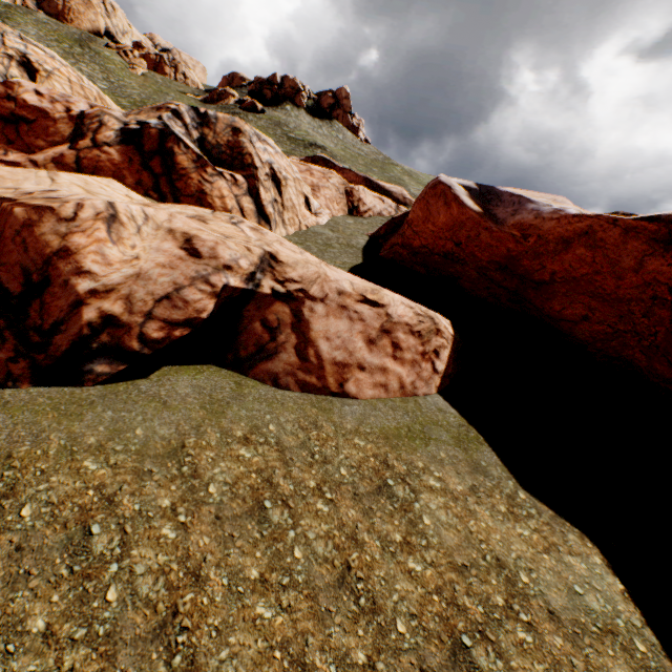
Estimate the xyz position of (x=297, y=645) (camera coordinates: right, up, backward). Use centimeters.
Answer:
(-61, -488, -530)

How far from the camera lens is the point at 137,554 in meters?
5.71

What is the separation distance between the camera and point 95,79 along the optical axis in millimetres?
46188

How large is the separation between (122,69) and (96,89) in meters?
41.5

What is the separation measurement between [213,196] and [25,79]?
1536 cm

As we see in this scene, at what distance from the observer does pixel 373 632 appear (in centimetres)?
568

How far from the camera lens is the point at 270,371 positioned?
1017 cm

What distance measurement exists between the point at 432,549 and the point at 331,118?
7643 cm

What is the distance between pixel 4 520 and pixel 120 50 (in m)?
79.8

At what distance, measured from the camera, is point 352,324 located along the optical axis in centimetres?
1122

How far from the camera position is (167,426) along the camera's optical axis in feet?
25.7

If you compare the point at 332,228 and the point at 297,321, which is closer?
the point at 297,321

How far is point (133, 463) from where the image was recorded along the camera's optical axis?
6.93m

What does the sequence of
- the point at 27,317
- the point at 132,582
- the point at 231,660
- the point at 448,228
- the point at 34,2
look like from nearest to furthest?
1. the point at 231,660
2. the point at 132,582
3. the point at 27,317
4. the point at 448,228
5. the point at 34,2

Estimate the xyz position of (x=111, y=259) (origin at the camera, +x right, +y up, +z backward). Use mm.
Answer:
(-5697, 1935, -8539)

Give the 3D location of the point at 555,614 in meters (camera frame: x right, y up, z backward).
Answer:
(4.27, -5.41, -6.52)

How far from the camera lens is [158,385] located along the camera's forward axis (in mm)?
8656

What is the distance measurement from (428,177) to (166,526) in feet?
218

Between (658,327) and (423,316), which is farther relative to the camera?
(658,327)

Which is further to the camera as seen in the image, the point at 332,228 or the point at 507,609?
the point at 332,228

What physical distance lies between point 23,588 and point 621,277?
19472 mm

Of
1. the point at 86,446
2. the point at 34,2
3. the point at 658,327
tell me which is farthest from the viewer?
the point at 34,2

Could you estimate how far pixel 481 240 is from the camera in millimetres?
17234
